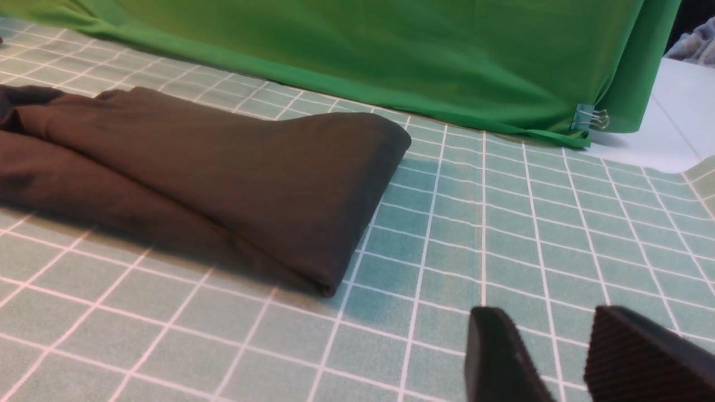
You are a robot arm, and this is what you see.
Input: depth from camera for the surface at (375, 243)
Measure in inches.
Output: 15.1 inches
Input: Camera-wise, the surface at (503, 285) or the surface at (37, 328), which is closer?
Output: the surface at (37, 328)
Input: Let me know how far beyond the surface at (166, 269) the surface at (612, 89) sits along the viewing direction. Measure in inches.
Output: 10.8 inches
Input: Which one's nearer, the surface at (586, 258) or the surface at (314, 287)?
Output: the surface at (314, 287)
Input: Find the real distance, not the image one, between the surface at (314, 287) and the surface at (612, 89). Measure in inches.
Output: 18.6 inches
